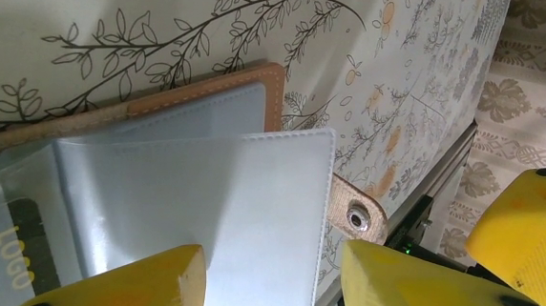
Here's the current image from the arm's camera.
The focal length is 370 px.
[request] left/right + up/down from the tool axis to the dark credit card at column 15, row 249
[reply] 0.051 metres left and 0.018 metres up to line up with the dark credit card at column 15, row 249.
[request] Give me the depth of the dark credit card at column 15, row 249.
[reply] Around 0.072 metres.
